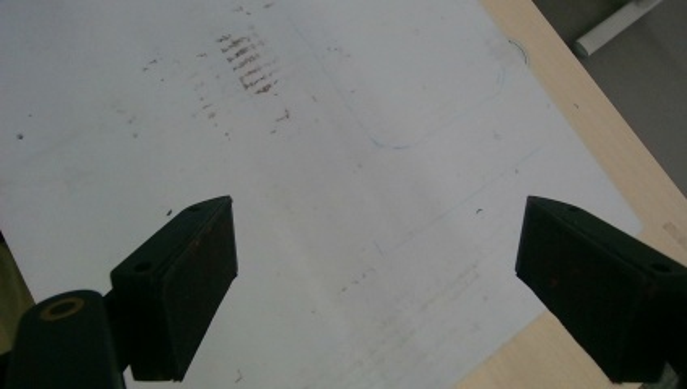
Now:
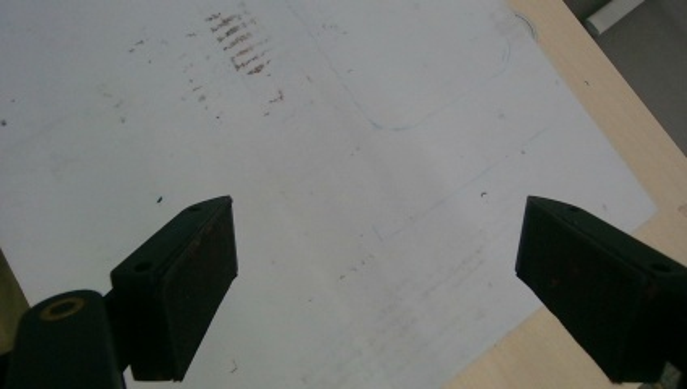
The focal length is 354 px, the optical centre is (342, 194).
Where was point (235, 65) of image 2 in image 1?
[244, 85]
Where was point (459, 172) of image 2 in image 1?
[456, 190]
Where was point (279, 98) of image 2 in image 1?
[285, 116]
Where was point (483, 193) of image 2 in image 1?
[479, 210]
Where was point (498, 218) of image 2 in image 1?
[493, 233]
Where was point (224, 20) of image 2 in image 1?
[234, 41]
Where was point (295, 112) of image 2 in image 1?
[301, 130]
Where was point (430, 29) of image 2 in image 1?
[429, 54]
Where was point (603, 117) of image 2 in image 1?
[592, 139]
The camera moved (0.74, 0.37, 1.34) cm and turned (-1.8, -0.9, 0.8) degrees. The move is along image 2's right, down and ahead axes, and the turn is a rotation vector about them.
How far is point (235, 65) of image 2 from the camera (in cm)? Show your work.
Match in image 1: (244, 85)
Lens distortion: small
With the camera's turn undone = (244, 85) rotated by (1.8, 0.9, -0.8) degrees = (247, 75)
Shift in x = 247 - 235 = 12 px
Pixels from centre = 247 - 342 = -95 px
Depth = (focal length * move right - pixels from centre * move ahead) / shift = (354 * 0.74 - (-95) * 1.34) / 12 = (261.96 - (-127.3)) / 12 = 389.26 / 12 = 32.4 cm
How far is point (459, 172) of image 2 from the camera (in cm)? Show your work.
Match in image 1: (456, 190)
Lens distortion: small
With the camera's turn undone = (456, 190) rotated by (1.8, 0.9, -0.8) degrees = (462, 177)
Shift in y = 177 - 172 = 5 px, too small to triangulate
Depth ≈ 32.1 cm
